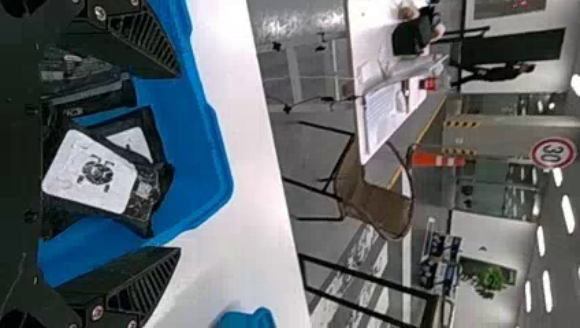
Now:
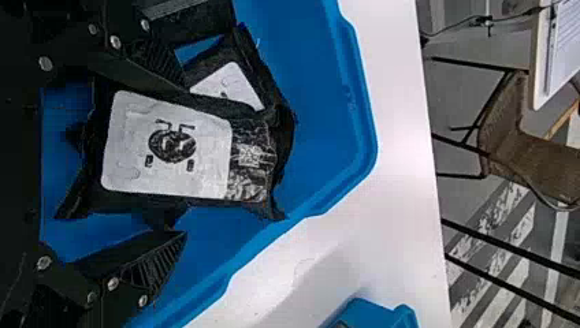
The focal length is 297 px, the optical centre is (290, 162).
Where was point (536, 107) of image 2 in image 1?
[363, 162]
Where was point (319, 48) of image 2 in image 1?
[192, 120]
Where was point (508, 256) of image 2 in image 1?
[372, 289]
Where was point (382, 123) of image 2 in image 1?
[243, 170]
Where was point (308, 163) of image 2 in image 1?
[185, 196]
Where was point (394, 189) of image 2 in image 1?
[256, 220]
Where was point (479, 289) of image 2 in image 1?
[353, 322]
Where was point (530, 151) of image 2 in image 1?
[371, 196]
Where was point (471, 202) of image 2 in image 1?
[339, 243]
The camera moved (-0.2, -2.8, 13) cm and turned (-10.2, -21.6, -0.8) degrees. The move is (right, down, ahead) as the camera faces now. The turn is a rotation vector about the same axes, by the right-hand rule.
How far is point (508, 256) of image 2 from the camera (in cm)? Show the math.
In image 1: (372, 289)
Lens distortion: small
Corrected for the turn = (372, 289) rotated by (10.2, 21.6, 0.8) degrees = (501, 250)
Parallax in x = 501 - 508 = -7 px, too small to triangulate
Depth by eye ≈ 328.7 cm
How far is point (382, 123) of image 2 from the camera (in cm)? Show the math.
In image 1: (243, 170)
Lens distortion: small
Corrected for the turn = (243, 170) rotated by (10.2, 21.6, 0.8) degrees = (357, 116)
Parallax in x = 357 - 382 = -25 px
Pixels from centre = 357 - 290 = 67 px
Depth = (focal length · move right - pixels from centre · move ahead) / parallax = (297 · (-0.2) - 67 · 13) / (-25) = (-59.4 - 871) / (-25) = -930.4 / (-25) = 37.2 cm
